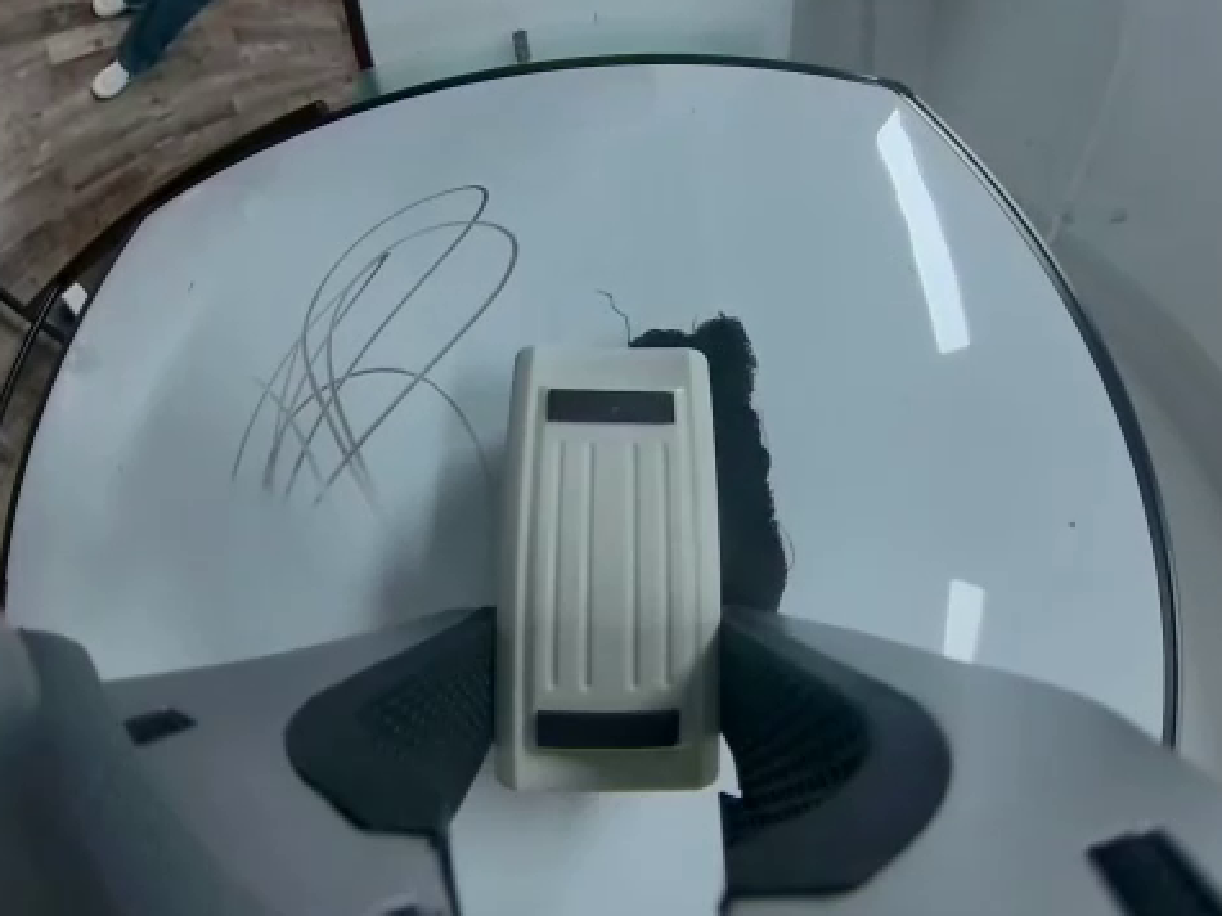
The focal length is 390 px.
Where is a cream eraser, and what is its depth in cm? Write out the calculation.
Pixel: (605, 539)
Opposite edges: (500, 568), (719, 571)
Size in pixels = sqrt((719 - 500)^2 + (571 - 568)^2) = 219 px
True size ≈ 5.2 cm
Depth = focal length * true size / size in pixels = 390 * 5.2 / 219 = 9.3 cm
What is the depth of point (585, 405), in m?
0.098
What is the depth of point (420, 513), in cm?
12.2
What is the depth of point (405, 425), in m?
0.135
